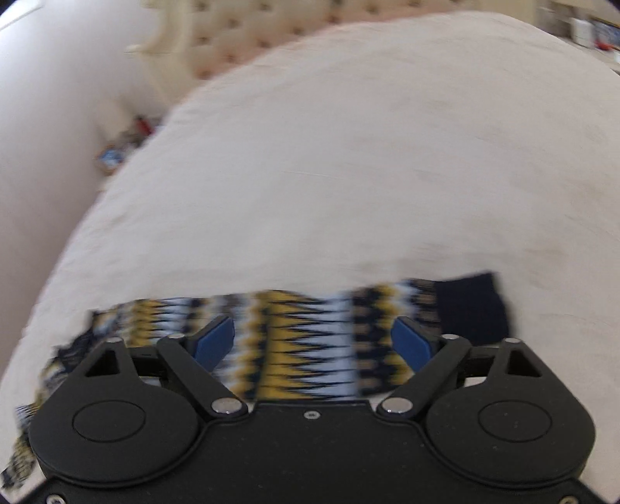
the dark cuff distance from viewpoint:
20.2 cm
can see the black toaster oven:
no
